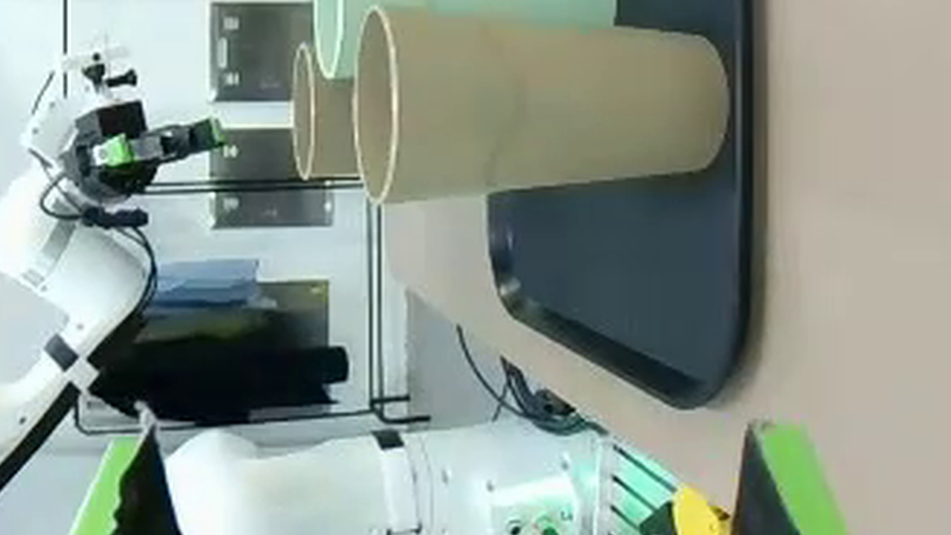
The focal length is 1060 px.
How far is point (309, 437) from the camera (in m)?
4.259
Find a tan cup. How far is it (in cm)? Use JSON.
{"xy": [469, 103], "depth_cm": 42.2}
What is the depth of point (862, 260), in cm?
37.6
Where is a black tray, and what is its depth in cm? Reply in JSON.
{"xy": [632, 271], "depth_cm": 55.6}
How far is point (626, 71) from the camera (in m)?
0.449
